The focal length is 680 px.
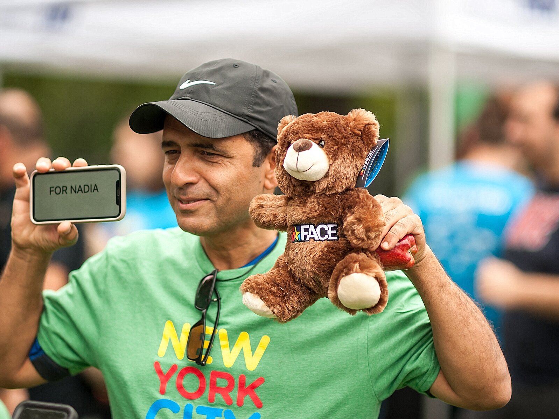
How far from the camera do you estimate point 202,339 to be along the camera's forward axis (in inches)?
75.3

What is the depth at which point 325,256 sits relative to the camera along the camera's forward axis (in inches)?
57.5

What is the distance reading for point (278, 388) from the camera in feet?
6.16

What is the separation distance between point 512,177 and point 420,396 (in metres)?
1.68

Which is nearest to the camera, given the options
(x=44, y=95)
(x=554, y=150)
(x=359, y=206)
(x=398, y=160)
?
(x=359, y=206)

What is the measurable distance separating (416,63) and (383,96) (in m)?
3.89

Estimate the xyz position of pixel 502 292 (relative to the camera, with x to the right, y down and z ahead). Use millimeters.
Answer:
(1262, 468, 3848)

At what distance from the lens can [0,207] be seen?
3.84 m

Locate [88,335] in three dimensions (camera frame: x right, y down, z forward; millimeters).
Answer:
(-601, 399, 2128)

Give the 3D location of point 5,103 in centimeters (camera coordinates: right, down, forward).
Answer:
(-181, -70, 445)

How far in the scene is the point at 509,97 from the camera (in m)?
4.96

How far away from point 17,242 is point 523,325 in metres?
2.92

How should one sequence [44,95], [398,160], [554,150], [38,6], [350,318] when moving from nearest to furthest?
1. [350,318]
2. [554,150]
3. [38,6]
4. [398,160]
5. [44,95]

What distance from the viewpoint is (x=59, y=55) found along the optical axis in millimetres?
6109

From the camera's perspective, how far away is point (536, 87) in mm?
4387

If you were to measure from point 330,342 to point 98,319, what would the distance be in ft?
2.46

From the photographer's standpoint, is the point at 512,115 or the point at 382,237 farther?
the point at 512,115

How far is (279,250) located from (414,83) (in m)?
5.62

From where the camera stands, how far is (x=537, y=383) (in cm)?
375

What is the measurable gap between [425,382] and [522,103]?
295 centimetres

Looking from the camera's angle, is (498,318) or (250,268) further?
(498,318)

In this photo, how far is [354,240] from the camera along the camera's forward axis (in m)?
1.43
